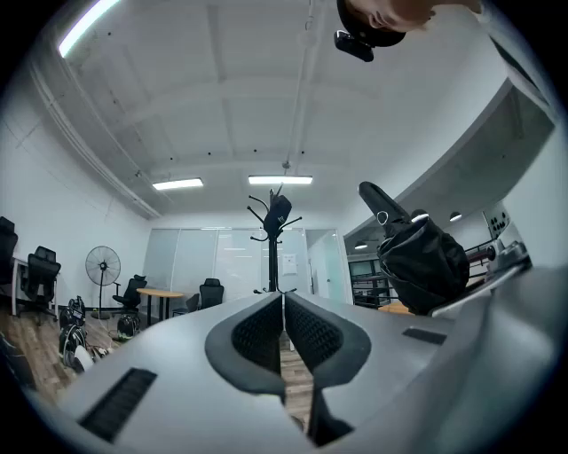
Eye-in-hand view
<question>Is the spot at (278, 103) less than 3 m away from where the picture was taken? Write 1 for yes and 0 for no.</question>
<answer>1</answer>
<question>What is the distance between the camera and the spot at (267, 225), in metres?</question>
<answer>0.75 m</answer>
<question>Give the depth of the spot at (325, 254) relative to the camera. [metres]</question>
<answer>3.80 m</answer>
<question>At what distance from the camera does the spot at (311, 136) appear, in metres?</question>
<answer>2.56 m</answer>
